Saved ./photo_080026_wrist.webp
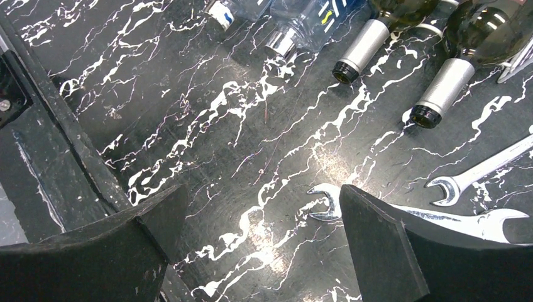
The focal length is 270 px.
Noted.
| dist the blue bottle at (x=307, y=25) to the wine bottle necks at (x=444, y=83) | 151 mm |
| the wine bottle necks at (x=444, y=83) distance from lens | 265 mm |
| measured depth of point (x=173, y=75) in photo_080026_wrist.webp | 392 mm |
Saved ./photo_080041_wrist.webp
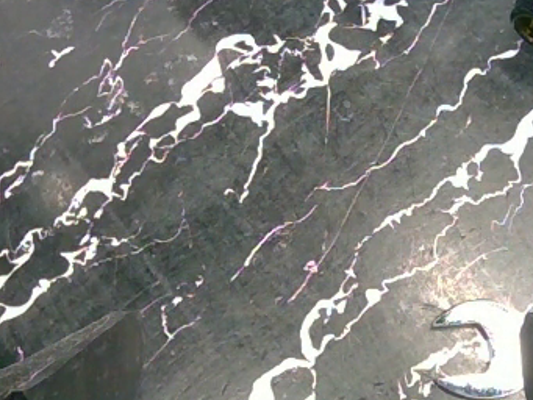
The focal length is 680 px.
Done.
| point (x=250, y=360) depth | 311 mm |
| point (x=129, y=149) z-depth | 357 mm |
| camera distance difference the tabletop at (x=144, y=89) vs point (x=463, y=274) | 65 mm |
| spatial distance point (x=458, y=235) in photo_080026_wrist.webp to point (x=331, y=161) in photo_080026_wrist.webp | 249 mm |
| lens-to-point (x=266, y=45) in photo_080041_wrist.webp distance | 357 mm |
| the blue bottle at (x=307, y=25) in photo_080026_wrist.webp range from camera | 293 mm |
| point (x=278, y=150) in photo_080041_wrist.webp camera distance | 338 mm |
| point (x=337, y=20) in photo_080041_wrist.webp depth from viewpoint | 352 mm |
